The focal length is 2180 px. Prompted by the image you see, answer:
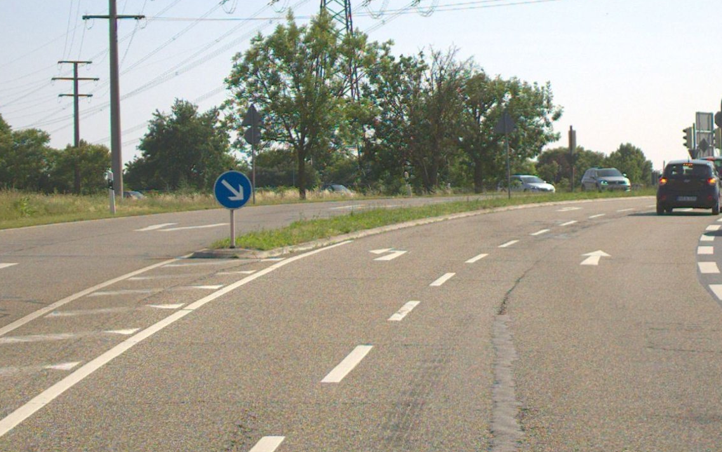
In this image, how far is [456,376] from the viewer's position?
50.8ft

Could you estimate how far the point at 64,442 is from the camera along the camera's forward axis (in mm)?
11679

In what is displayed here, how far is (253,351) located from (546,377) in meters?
2.77

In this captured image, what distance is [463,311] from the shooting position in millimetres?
21859

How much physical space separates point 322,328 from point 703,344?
11.4 ft

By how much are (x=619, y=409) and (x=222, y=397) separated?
8.34 feet

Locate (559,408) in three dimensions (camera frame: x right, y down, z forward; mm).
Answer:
(1238, 1133, 13641)

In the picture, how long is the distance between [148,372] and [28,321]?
15.4 ft

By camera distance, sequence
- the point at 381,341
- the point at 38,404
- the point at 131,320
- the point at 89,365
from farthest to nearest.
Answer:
the point at 131,320 > the point at 381,341 > the point at 89,365 > the point at 38,404

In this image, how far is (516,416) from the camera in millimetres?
13130

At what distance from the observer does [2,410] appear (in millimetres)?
13177

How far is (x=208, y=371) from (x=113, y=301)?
25.0 feet

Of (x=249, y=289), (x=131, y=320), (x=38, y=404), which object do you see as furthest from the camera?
(x=249, y=289)

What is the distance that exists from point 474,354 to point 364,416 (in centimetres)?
427

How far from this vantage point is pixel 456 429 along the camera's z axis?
12.5 meters

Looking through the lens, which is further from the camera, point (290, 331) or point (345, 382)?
point (290, 331)

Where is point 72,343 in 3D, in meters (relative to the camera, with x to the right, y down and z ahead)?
(-2.37, 0.96, 17.83)

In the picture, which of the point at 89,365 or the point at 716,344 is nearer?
the point at 89,365

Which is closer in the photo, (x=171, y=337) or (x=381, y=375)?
(x=381, y=375)

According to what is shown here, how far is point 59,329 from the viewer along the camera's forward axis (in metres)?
19.3

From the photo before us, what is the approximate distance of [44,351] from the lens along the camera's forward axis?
17114 mm

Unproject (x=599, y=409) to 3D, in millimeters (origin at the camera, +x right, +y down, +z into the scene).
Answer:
(1491, 1135, 13613)

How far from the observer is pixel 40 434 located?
39.7ft
